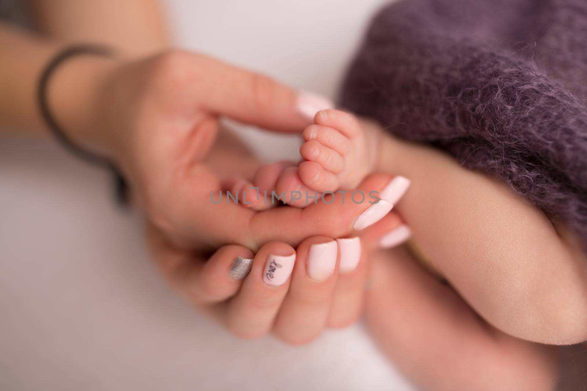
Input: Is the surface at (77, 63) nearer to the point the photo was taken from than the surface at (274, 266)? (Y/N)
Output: N
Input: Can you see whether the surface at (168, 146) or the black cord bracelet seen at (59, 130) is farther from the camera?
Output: black cord bracelet seen at (59, 130)
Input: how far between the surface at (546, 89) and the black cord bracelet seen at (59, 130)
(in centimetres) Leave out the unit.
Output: 16.2
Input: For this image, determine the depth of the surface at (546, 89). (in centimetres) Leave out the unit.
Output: 11.1
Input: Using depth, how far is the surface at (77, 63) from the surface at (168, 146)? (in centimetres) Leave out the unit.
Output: 6.9
